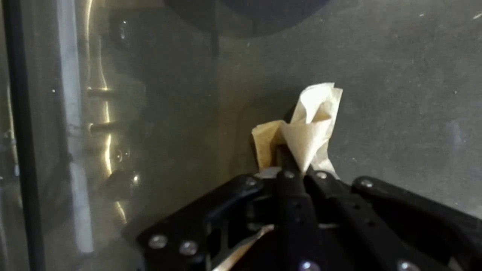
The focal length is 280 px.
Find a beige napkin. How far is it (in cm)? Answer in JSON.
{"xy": [305, 134], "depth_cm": 13.7}
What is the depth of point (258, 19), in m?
0.17
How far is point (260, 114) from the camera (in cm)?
17.7
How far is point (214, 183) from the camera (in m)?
0.19
